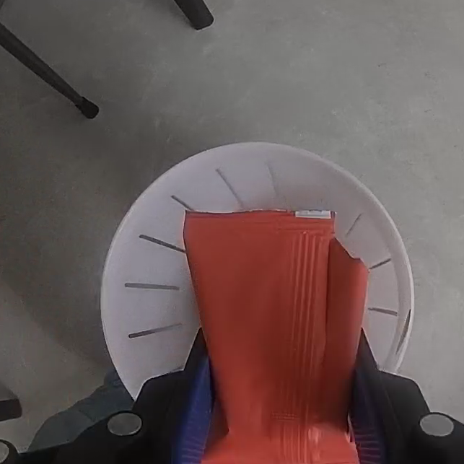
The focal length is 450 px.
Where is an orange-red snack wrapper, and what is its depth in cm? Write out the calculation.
Position in the image: (272, 325)
Edges: (206, 348), (360, 340)
Apparent span = sqrt((360 - 206)^2 + (348 - 340)^2) = 154 px
Real span: about 3.6 cm
Distance from the camera = focal length * real span / apparent span = 450 * 3.6 / 154 = 10.5 cm
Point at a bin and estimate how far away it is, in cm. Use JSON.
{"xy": [151, 276], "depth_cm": 40.6}
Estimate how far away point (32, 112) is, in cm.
98.4
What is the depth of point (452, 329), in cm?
80.2
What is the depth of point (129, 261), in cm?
37.0
